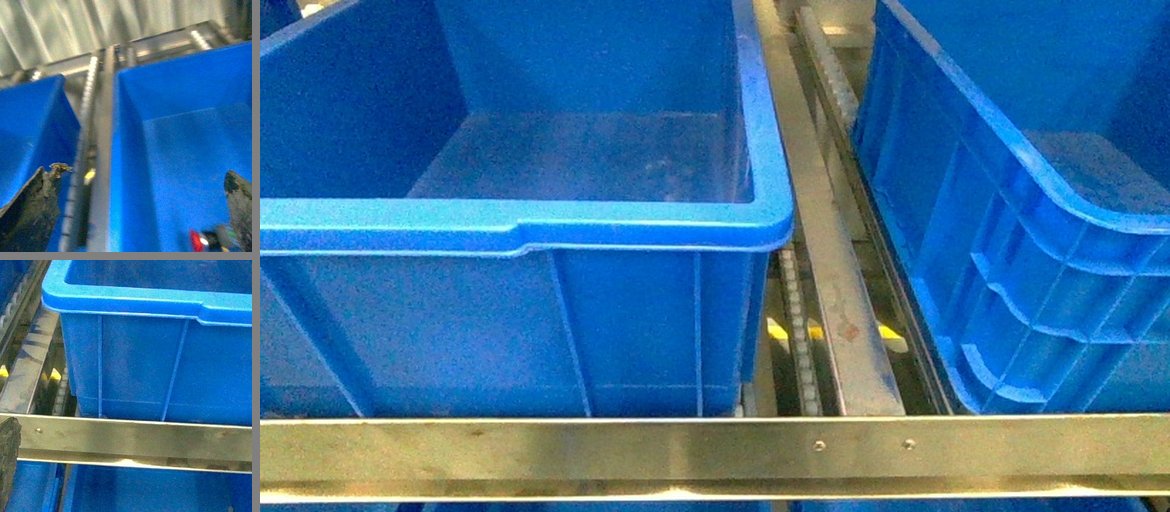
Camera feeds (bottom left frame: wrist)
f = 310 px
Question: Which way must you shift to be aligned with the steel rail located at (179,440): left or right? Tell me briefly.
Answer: Right.

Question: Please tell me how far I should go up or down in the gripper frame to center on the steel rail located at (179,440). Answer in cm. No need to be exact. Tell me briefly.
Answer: 14 centimeters down in the wrist view.

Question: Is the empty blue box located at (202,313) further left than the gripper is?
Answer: No.

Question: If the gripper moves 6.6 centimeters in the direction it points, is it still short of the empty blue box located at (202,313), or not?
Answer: Yes.

